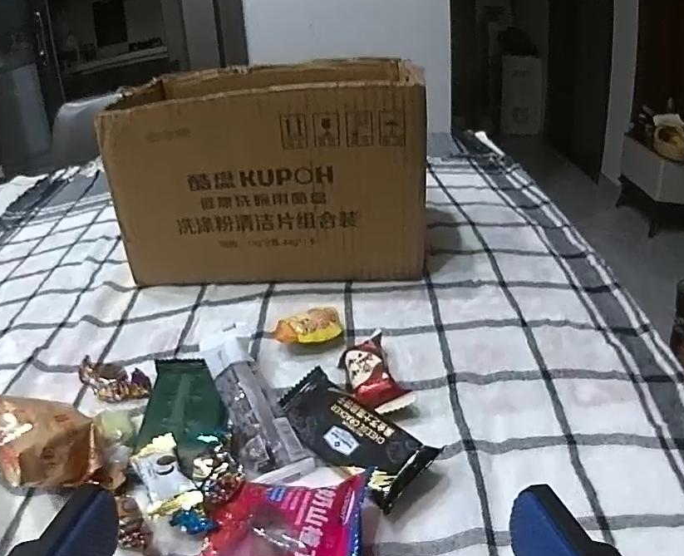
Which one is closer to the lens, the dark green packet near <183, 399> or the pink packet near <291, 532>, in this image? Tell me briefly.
The pink packet sits closer.
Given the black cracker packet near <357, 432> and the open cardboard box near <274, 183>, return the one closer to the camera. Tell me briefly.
Closer: the black cracker packet
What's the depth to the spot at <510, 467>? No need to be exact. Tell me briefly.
About 23 centimeters from the camera.
